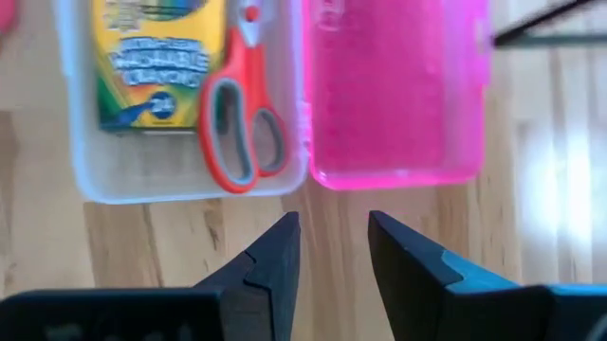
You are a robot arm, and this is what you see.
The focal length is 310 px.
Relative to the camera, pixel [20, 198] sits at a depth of 7.7 in.
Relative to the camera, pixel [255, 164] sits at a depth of 7.4 in.
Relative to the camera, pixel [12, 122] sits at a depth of 7.6 in.
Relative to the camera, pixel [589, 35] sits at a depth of 11.8 in.
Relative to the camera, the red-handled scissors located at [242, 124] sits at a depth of 7.4 in.
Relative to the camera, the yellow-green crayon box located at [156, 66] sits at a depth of 7.1 in.
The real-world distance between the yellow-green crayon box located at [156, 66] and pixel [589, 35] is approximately 15.4 in.
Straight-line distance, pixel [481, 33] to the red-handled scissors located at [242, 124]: 7.4 in.
